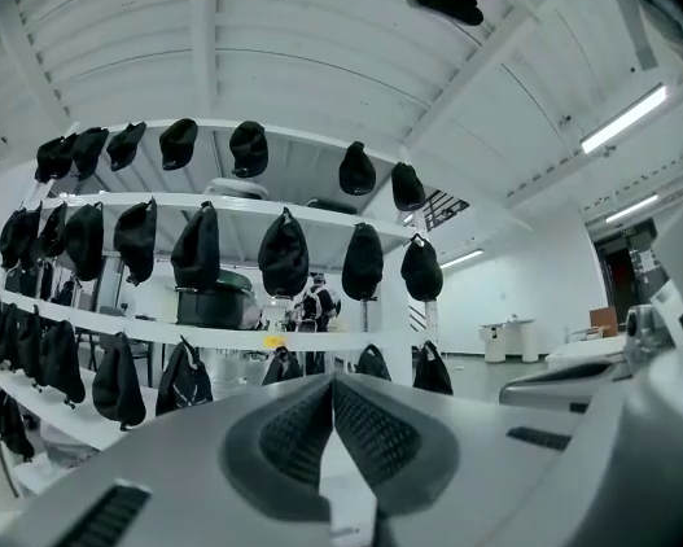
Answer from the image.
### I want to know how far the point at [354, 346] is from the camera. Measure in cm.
Approximately 56.6 cm.

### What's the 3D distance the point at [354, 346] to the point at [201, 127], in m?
About 1.040 m.

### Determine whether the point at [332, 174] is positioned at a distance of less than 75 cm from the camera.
no

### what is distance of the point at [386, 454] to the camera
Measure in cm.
6.3 cm.

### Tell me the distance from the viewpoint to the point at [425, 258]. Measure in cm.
That's 67.7 cm.

